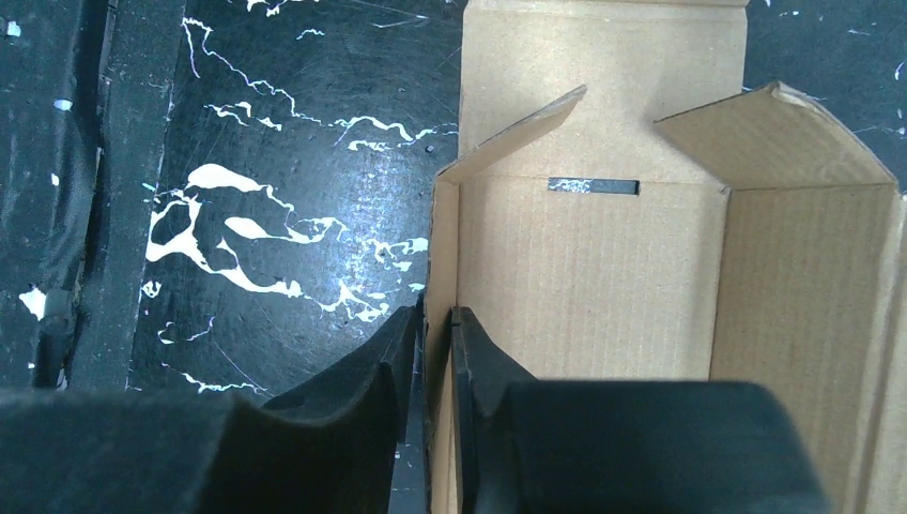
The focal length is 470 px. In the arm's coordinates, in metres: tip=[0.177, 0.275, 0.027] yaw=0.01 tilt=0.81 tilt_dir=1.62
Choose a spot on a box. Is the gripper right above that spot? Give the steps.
Box: pixel (716, 275)
Going straight down, the gripper lands at: (429, 316)
Offset right in the picture ~ 0.095 m
Offset up in the picture ~ 0.012 m
Picture right, in the arm's axes = (cos(yaw), sin(yaw)) = (cos(0.01), sin(0.01)) = (1.000, 0.010)
Picture up, in the arm's axes = (-sin(yaw), cos(yaw)) = (-0.010, 1.000)
Move = offset right * picture right + offset up * picture up = 0.095 * (1.000, 0.010) + 0.012 * (-0.010, 1.000) = (0.095, 0.013) m
Target = tip + move = (0.177, 0.275) + (0.095, 0.013) = (0.272, 0.288) m
Length of the move = sqrt(0.095**2 + 0.013**2) = 0.096 m
Lined up (within 0.02 m)? 0.096 >= 0.02, so no
